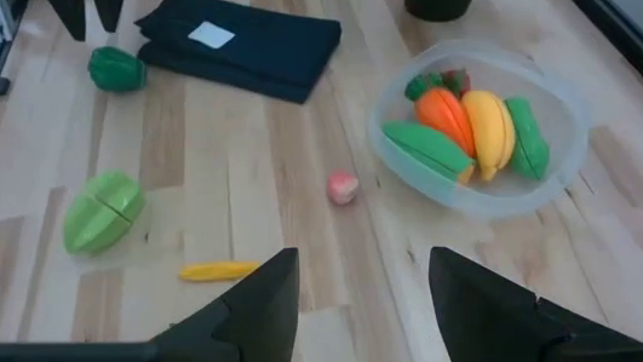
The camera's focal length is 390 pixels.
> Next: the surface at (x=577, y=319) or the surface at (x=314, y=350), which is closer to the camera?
The surface at (x=577, y=319).
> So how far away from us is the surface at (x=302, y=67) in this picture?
44.6 cm.
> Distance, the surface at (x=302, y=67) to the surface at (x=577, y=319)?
41.5 cm.
